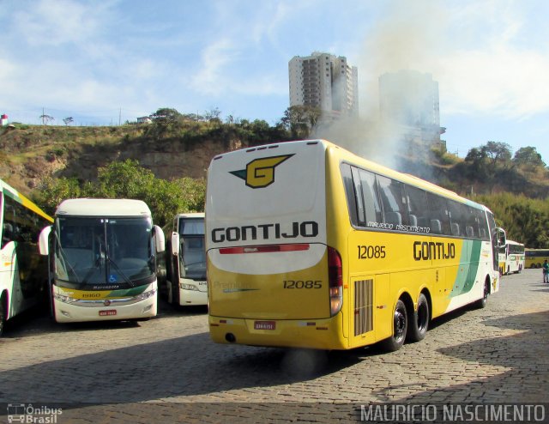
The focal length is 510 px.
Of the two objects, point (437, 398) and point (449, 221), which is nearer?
point (437, 398)

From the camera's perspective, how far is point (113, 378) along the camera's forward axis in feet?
24.2

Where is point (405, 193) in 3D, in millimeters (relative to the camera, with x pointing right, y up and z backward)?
(2433, 343, -9469)

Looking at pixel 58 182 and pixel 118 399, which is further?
pixel 58 182

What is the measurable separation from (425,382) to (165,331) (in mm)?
7224

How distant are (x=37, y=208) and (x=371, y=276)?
13.1m

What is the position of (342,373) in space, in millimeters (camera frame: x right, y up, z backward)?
(974, -2308, -7270)

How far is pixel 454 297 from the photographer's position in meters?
11.9

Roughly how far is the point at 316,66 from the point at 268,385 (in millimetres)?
34915

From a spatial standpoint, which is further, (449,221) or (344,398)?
(449,221)

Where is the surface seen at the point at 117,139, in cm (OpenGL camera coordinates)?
(-1826, 846, -5941)

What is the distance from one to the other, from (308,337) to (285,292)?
0.69 meters

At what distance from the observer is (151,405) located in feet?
19.5

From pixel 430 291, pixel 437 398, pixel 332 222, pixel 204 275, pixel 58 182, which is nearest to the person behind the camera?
pixel 437 398

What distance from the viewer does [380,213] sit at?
8.16 m

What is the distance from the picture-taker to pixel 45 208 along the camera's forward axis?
33281 millimetres

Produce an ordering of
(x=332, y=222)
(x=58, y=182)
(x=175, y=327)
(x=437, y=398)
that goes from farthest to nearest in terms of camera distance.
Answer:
(x=58, y=182), (x=175, y=327), (x=332, y=222), (x=437, y=398)

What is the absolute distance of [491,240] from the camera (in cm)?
1584

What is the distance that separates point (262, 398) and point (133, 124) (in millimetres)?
65597

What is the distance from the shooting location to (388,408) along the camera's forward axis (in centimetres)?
556

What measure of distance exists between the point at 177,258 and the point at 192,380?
9298mm

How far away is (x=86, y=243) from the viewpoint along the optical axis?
1260 cm

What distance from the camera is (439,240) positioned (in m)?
10.9
